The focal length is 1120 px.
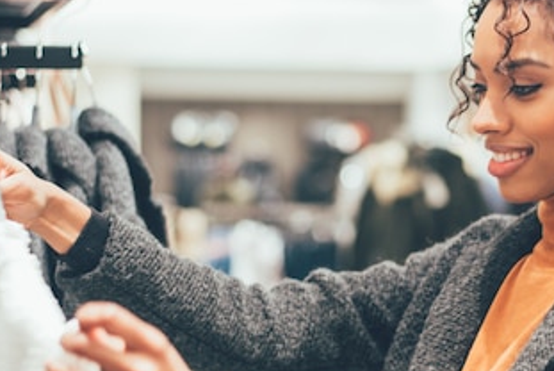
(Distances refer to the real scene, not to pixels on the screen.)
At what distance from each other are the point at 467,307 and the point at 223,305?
0.29 m

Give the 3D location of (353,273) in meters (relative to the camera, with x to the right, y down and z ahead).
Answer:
(0.10, 0.12, 1.48)

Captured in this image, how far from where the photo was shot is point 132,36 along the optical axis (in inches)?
405

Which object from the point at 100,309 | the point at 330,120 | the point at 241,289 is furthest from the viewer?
the point at 330,120

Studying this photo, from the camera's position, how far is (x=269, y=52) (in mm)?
11259

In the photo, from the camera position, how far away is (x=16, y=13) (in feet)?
5.43

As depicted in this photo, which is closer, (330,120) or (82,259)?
(82,259)

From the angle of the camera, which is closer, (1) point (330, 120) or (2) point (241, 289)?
(2) point (241, 289)

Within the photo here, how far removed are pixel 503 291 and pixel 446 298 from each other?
0.07 m

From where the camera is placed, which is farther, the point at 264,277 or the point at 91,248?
the point at 264,277

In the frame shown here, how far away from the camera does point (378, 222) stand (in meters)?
5.31

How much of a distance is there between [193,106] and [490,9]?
12246mm

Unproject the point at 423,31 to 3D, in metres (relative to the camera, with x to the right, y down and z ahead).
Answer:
(1.33, -1.40, 10.12)

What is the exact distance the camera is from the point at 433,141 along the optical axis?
5563 mm

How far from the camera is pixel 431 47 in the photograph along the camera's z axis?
10831 millimetres

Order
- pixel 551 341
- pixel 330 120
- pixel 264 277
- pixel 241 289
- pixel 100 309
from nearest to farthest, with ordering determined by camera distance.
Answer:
pixel 100 309, pixel 551 341, pixel 241 289, pixel 264 277, pixel 330 120

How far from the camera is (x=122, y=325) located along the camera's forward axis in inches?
30.8

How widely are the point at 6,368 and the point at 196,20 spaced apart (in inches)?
351

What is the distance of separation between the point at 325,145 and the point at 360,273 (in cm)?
1181

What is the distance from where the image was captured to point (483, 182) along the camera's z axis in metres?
5.55

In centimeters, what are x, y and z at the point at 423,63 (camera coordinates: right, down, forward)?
(156, -131, 1190)

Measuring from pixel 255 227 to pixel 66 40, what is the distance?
3.99 m

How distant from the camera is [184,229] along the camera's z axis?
627 cm
